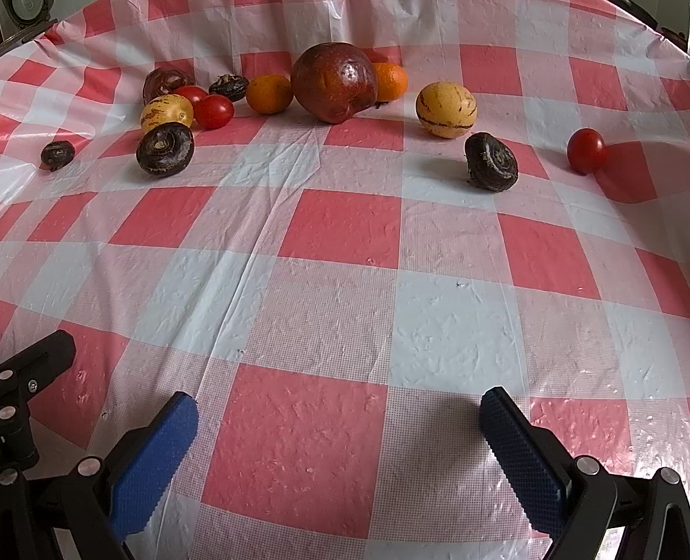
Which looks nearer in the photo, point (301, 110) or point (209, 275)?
point (209, 275)

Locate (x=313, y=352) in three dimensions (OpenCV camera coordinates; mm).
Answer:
(-14, 31, 144)

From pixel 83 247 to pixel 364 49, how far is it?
0.971 feet

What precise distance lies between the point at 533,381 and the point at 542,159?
7.95 inches

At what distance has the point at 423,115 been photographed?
0.23 metres

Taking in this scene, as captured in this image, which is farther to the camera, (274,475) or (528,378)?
(528,378)

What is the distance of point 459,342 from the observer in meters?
0.14

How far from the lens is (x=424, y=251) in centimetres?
17.7

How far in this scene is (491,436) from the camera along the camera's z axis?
10.6cm

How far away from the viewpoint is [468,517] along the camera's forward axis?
9.9cm

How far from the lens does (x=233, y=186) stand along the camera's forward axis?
21.4 centimetres

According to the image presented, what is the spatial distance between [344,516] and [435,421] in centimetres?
5.2

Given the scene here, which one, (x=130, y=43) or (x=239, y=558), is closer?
(x=239, y=558)

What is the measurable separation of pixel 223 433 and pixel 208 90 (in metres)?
0.35

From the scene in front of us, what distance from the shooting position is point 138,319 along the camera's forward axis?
0.505 feet

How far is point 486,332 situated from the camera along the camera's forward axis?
14.8cm

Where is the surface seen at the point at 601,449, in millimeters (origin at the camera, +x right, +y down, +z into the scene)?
(120, 76, 108)

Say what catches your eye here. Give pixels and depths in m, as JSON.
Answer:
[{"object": "cloth", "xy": [337, 265], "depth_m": 0.172}]
